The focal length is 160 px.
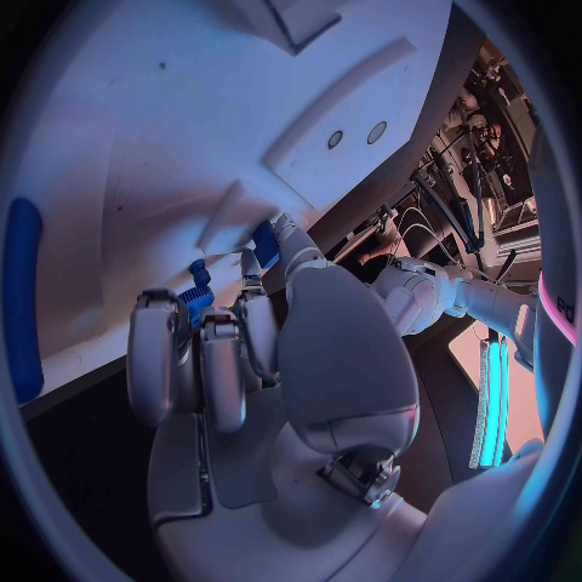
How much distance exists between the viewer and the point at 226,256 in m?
0.150

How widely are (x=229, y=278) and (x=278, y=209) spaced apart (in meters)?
0.105

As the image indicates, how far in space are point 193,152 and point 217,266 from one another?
107mm

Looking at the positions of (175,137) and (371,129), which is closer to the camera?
(175,137)

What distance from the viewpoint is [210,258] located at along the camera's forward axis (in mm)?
134

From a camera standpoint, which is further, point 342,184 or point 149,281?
point 342,184

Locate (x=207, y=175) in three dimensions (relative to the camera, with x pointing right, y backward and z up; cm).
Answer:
(-3.9, -6.9, 4.6)

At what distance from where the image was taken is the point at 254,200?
9.9 cm

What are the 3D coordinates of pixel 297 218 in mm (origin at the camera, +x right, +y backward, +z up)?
(12, -166, 61)

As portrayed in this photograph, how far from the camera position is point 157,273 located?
0.095m

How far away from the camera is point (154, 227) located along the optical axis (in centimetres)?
6.8

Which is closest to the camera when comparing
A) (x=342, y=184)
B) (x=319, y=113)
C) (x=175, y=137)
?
(x=175, y=137)

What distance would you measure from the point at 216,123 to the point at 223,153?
0.015m

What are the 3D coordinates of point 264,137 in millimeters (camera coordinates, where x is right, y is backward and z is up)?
(-11, -71, 64)

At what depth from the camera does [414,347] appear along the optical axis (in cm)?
206.9

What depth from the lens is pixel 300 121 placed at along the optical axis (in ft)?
0.231

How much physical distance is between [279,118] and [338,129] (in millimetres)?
40

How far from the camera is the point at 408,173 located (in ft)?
1.116

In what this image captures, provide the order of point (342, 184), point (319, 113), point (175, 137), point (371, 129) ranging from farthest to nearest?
point (342, 184)
point (371, 129)
point (319, 113)
point (175, 137)

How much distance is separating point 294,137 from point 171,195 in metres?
0.068

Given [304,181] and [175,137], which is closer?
[175,137]

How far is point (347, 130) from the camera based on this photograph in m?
0.083

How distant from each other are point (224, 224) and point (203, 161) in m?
0.040
